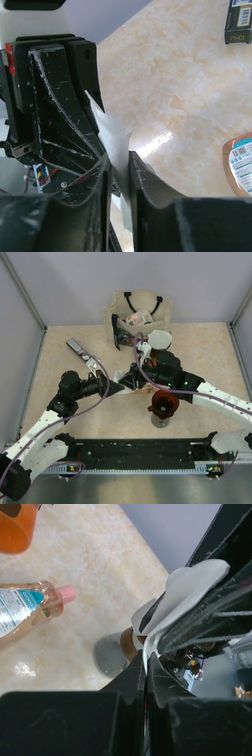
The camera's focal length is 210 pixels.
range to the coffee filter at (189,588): 0.117m
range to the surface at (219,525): 0.115m
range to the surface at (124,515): 0.686m
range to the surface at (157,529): 0.728m
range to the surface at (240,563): 0.119m
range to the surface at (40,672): 0.329m
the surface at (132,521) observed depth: 0.713m
